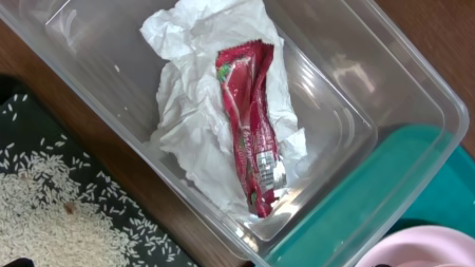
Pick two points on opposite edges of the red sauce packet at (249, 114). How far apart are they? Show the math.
True size ≈ 13.4 cm
Edge pixels: (243, 45), (258, 214)
Size in pixels = √((258 − 243)² + (214 − 45)²) = 170 px
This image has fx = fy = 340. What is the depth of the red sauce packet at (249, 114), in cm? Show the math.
Distance from the camera = focal length × true size ÷ size in pixels = 340 × 13.4 ÷ 170 = 26.8 cm
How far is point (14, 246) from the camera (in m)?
0.305
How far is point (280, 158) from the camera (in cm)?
28.7
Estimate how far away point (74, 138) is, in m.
0.310
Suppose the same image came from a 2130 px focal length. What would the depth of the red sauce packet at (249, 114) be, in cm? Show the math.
Distance from the camera = focal length × true size ÷ size in pixels = 2130 × 13.4 ÷ 170 = 167.9 cm
